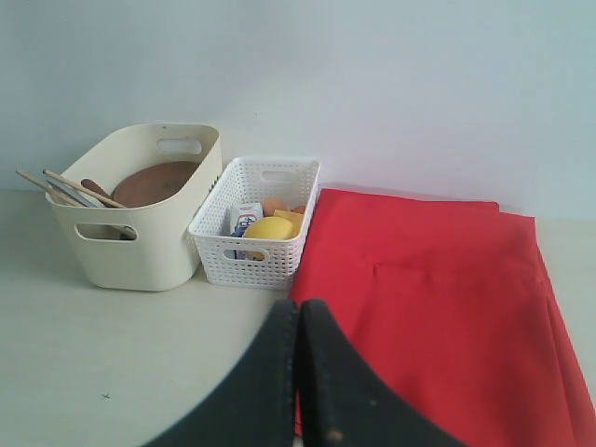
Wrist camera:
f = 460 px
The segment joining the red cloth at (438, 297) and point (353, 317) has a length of 11.0cm.
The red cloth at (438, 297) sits 55.7cm from the camera.
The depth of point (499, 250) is 61.3cm.
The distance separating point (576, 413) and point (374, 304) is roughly 22.0cm.
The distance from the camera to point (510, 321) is 51.3cm.
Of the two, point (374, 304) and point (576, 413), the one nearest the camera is point (576, 413).
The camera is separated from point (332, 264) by 58.5cm.
